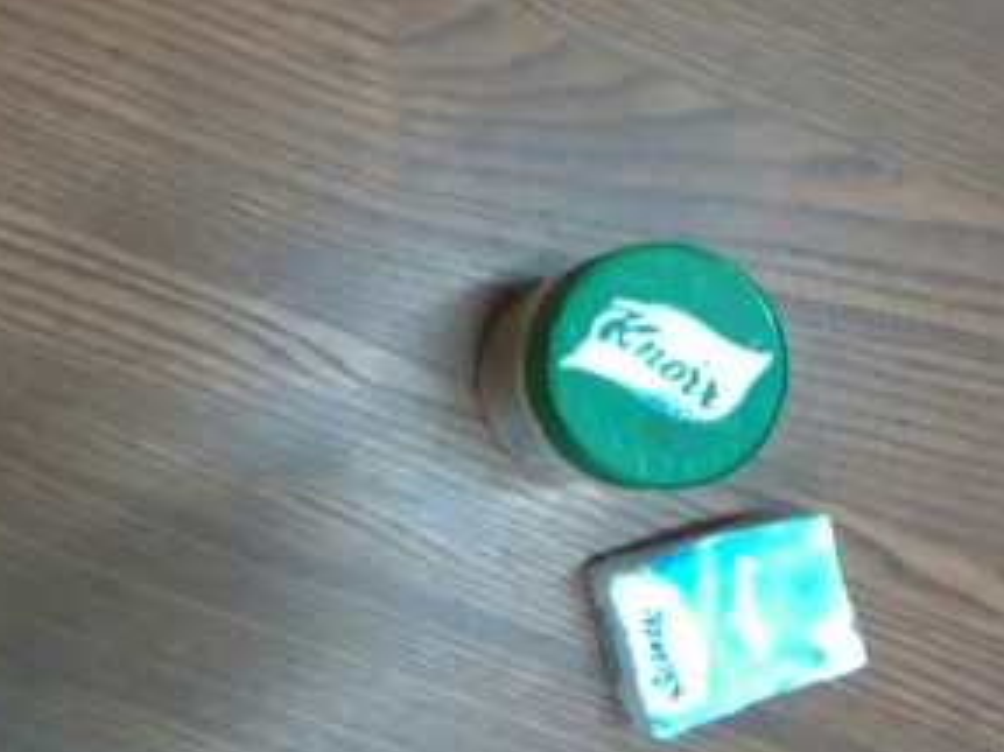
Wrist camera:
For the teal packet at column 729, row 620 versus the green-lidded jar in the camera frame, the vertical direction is down.
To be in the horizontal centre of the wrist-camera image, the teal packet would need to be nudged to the left.
